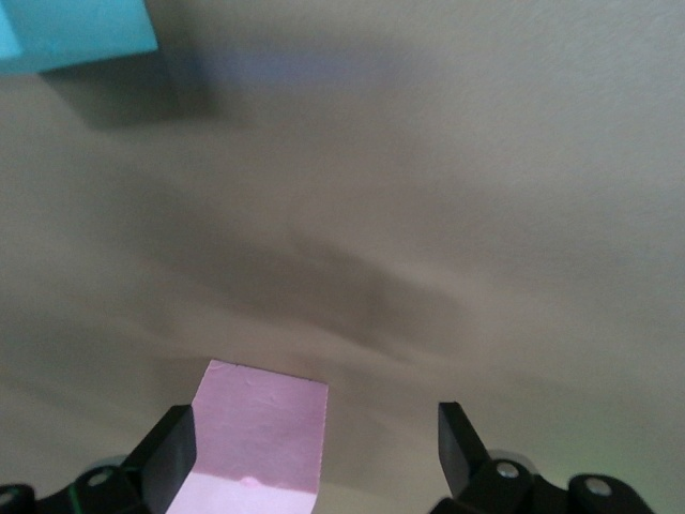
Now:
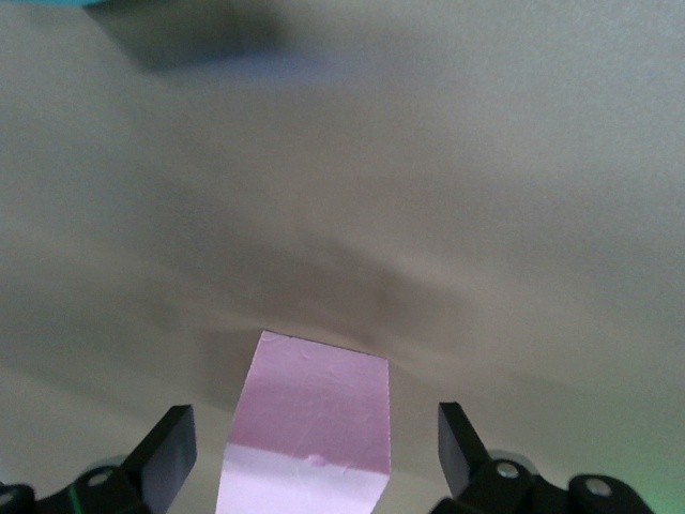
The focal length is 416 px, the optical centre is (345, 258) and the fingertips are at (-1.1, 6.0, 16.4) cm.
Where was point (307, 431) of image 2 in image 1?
[244, 455]
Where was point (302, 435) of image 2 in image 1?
[238, 458]
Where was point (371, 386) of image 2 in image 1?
[310, 410]
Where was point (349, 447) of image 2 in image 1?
[282, 468]
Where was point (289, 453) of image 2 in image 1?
[224, 475]
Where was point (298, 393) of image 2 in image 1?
[238, 419]
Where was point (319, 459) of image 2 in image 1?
[252, 481]
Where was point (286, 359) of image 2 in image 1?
[230, 386]
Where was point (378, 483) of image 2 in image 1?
[307, 502]
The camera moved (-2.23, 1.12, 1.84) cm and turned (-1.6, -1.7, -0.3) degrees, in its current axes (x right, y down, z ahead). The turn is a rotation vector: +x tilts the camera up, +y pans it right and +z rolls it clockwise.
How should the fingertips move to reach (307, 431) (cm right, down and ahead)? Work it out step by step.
Match in image 1: (244, 455)
Lens distortion: small
With the camera's turn undone = (244, 455) rotated by (1.6, 1.7, 0.3) degrees = (257, 439)
Disparity in x = 257 - 307 = -50 px
Pixels from centre = 257 - 345 = -88 px
Depth = (focal length × move right - pixels from centre × move ahead) / disparity = (416 × (-2.23) - (-88) × 1.84) / (-50) = (-927.68 - (-161.92)) / (-50) = -765.76 / (-50) = 15.3 cm
Right of the camera = (x - centre x) × depth / focal length = (307 - 345) × 15.3 / 416 = -1.4 cm
Down from the camera = (y - centre y) × depth / focal length = (431 - 258) × 15.3 / 416 = 6.4 cm
From the fingertips = (right, down, depth) - fingertips = (-1.4, 6.4, 15.3) - (-1.1, 6.0, 16.4) = (-0.3, 0.4, -1.1) cm
Between the fingers? yes
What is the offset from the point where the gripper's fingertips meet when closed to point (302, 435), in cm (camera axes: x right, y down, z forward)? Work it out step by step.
Match in image 1: (238, 458)
Lens distortion: small
With the camera's turn undone = (238, 458) rotated by (1.6, 1.7, 0.3) degrees = (251, 442)
Disparity in x = 251 - 302 = -51 px
Pixels from centre = 251 - 345 = -94 px
Depth = (focal length × move right - pixels from centre × move ahead) / disparity = (416 × (-2.23) - (-94) × 1.84) / (-51) = (-927.68 - (-172.96)) / (-51) = -754.72 / (-51) = 14.8 cm
Right of the camera = (x - centre x) × depth / focal length = (302 - 345) × 14.8 / 416 = -1.5 cm
Down from the camera = (y - centre y) × depth / focal length = (435 - 258) × 14.8 / 416 = 6.3 cm
From the fingertips = (right, down, depth) - fingertips = (-1.5, 6.3, 14.8) - (-1.1, 6.0, 16.4) = (-0.4, 0.3, -1.6) cm
Between the fingers? yes
